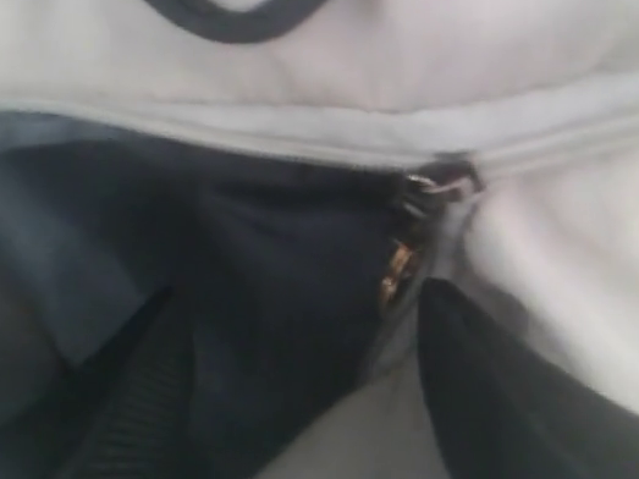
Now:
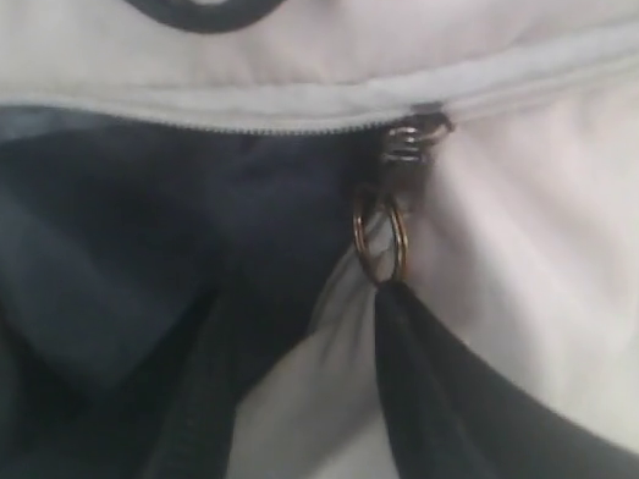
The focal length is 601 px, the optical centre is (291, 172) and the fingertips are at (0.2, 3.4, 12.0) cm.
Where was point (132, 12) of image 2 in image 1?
[154, 17]
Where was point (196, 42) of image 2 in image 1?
[222, 53]
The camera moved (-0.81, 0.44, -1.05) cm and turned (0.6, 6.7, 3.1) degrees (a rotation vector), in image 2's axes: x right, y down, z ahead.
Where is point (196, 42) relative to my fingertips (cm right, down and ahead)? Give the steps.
Same point in image 1: (222, 53)
Lens distortion: small
With the camera's turn undone = (222, 53) rotated by (-0.6, -6.7, -3.1) degrees = (143, 63)
Parallax in x = 143 - 196 = -53 px
Pixels from centre = 143 - 291 = -148 px
Depth = (focal length * move right - pixels from centre * move ahead) / parallax = (601 * (-0.81) - (-148) * (-1.05)) / (-53) = (-486.81 - 155.4) / (-53) = -642.21 / (-53) = 12.1 cm
Right of the camera = (x - centre x) * depth / focal length = (196 - 291) * 12.1 / 601 = -1.9 cm
Down from the camera = (y - centre y) * depth / focal length = (42 - 172) * 12.1 / 601 = -2.6 cm
From the fingertips = (right, down, depth) - fingertips = (-1.9, -2.6, 12.1) - (0.2, 3.4, 12.0) = (-2.1, -6.0, 0.1) cm
Between the fingers? no
